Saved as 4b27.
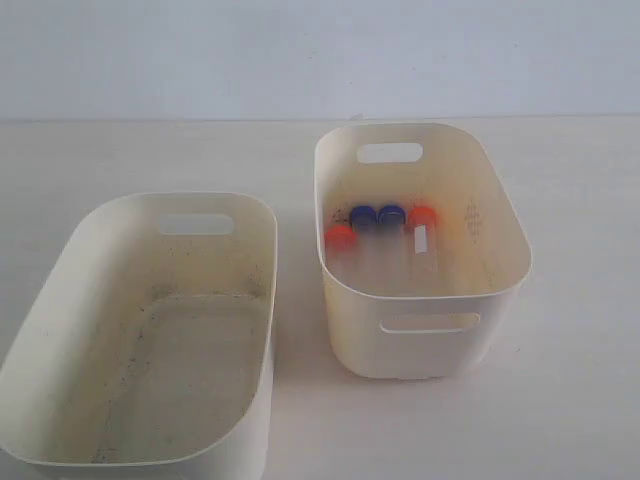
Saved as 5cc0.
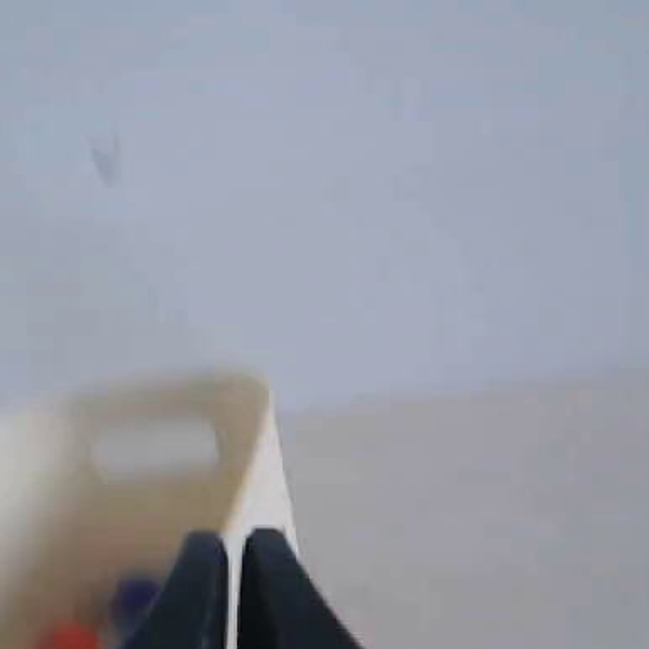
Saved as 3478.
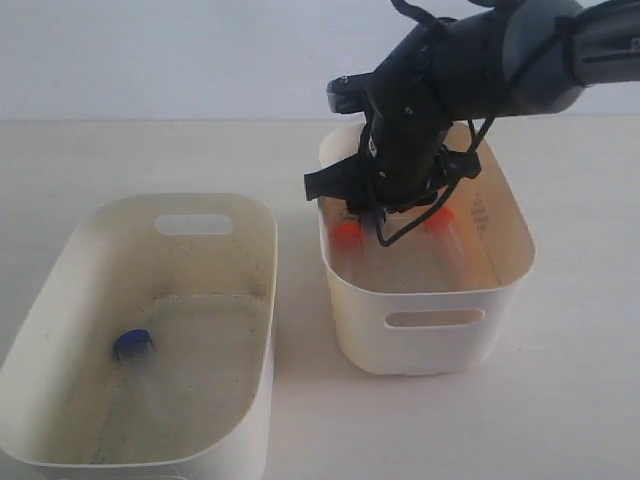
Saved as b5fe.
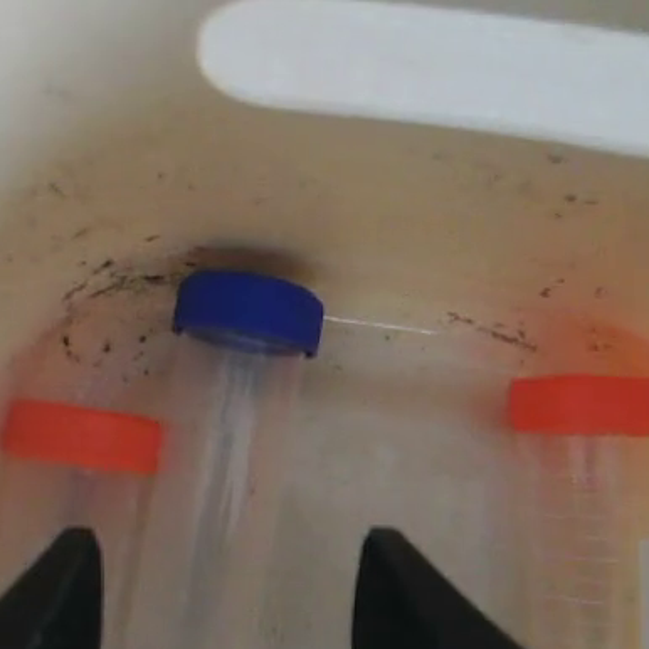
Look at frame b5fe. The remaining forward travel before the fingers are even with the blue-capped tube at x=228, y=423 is 81 mm.
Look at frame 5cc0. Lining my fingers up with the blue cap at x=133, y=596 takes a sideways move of 60 mm to the left.
